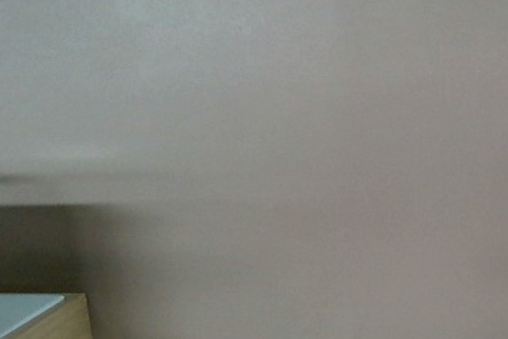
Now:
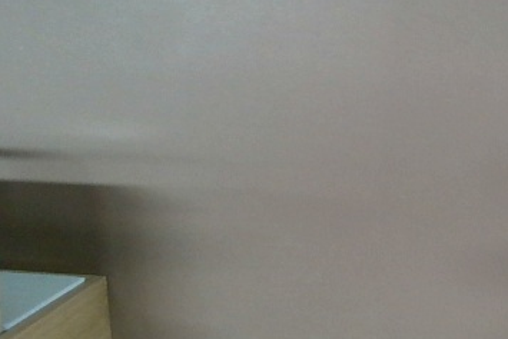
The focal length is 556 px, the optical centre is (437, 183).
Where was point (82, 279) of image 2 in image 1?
[60, 297]
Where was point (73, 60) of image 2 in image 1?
[39, 86]
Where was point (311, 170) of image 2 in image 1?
[276, 178]
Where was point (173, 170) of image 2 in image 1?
[143, 186]
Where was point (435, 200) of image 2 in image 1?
[399, 200]
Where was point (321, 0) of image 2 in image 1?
[272, 12]
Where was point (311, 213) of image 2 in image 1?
[279, 220]
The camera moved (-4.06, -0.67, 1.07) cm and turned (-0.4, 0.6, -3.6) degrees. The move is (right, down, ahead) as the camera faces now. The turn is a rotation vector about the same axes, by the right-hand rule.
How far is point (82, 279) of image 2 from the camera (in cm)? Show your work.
Same point in image 1: (60, 297)
Lens distortion: small
Without the rotation = (60, 297) rotated by (0.4, -0.6, 3.6) degrees = (46, 270)
Disparity in x = 46 - 82 = -36 px
Pixels from centre = 46 - 437 = -391 px
Depth = (focal length * move right - pixels from centre * move ahead) / disparity = (556 * (-4.06) - (-391) * 1.07) / (-36) = (-2257.36 - (-418.37)) / (-36) = -1838.99 / (-36) = 51.1 cm
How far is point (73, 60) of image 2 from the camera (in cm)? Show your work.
Same point in image 1: (39, 86)
Lens distortion: too large to triangulate
Depth by eye ≈ 48.5 cm
